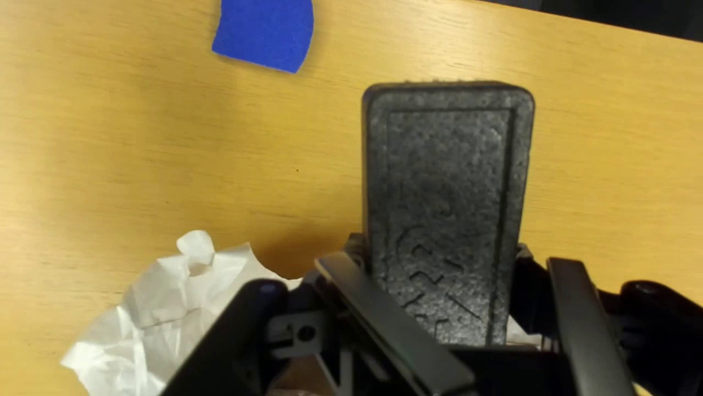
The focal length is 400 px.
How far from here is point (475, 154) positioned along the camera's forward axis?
12.3 cm

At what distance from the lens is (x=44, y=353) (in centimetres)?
38.3

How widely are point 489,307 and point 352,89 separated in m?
0.244

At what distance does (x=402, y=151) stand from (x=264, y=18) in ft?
0.705

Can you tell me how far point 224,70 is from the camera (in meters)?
0.319

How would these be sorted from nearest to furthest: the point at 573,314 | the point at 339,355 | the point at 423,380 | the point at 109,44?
the point at 423,380 < the point at 573,314 < the point at 339,355 < the point at 109,44

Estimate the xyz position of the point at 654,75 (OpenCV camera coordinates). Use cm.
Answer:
(28.4, -11.8, 38.1)

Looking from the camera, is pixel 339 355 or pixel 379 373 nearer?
pixel 379 373

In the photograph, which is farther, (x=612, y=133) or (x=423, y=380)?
(x=612, y=133)

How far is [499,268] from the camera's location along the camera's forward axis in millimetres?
136

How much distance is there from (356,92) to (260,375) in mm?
287

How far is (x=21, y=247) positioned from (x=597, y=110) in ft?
1.743

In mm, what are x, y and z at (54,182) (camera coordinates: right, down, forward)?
(-243, -14, 328)

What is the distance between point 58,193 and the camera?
332 millimetres

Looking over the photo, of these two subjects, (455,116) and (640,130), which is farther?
(640,130)

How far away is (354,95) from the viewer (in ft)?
1.125

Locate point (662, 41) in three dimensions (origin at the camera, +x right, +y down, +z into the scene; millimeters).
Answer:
(284, -146, 370)

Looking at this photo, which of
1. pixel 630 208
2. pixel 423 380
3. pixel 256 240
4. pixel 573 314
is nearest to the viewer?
pixel 423 380

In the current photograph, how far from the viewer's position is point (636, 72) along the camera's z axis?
37.6 centimetres

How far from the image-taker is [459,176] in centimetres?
12.6

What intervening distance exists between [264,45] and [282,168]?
10.4 centimetres

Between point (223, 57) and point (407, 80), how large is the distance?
15.2 centimetres

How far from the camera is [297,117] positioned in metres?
0.342
